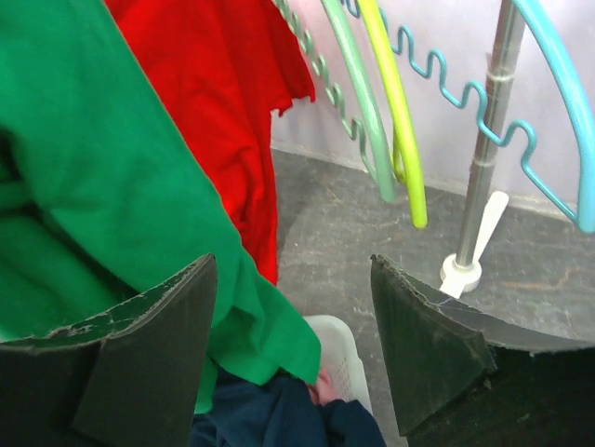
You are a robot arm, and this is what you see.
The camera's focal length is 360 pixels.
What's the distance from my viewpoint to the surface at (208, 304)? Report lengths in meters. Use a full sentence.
The z-distance from the camera to the surface at (208, 304) is 0.134 m.
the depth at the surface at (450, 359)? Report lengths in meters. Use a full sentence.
From the lens, the surface at (450, 359) is about 0.074 m away.
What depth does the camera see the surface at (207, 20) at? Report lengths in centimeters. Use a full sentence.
The surface at (207, 20) is at a depth of 48.1 cm.
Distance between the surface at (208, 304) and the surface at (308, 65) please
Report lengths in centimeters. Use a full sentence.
In the real scene, the surface at (208, 304) and the surface at (308, 65) are separated by 60.4 cm, point to point.
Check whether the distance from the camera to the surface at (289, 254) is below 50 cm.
no
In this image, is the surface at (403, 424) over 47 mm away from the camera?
yes
